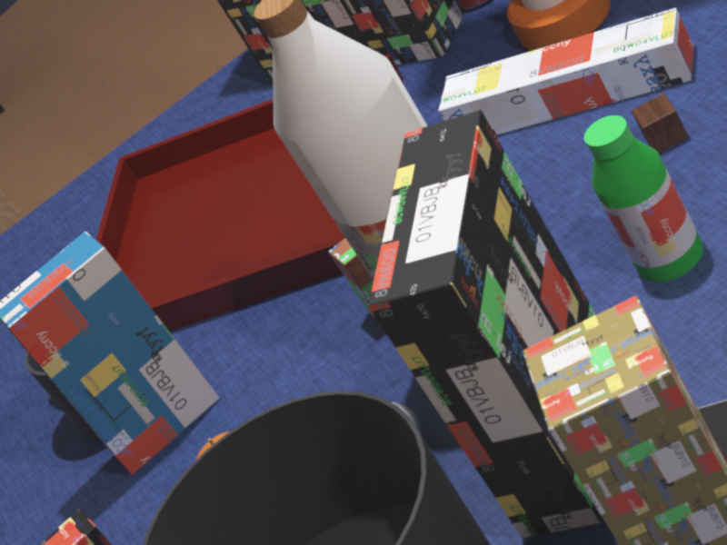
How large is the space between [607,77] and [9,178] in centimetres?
249.3

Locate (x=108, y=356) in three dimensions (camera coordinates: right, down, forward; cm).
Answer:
(-19.1, 6.3, 134.0)

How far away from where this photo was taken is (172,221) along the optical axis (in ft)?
5.337

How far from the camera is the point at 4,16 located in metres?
4.375

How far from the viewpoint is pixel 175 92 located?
366.2 cm

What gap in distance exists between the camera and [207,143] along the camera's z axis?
1679 millimetres

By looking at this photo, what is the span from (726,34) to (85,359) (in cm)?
56.9

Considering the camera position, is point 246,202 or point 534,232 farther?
point 246,202

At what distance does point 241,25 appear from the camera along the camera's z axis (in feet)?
5.510

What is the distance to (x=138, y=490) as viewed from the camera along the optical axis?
4.491 ft

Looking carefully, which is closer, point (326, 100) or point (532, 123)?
point (326, 100)

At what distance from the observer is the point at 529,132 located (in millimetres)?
1467

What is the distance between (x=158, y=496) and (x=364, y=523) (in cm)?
20.6

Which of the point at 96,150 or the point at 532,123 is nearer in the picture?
the point at 532,123

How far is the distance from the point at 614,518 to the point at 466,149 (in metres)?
0.259

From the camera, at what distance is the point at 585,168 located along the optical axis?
4.576ft

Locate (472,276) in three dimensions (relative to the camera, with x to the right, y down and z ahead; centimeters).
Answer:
(6.2, 0.2, 102.9)

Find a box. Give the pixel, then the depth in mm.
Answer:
(574, 74), 1427 mm
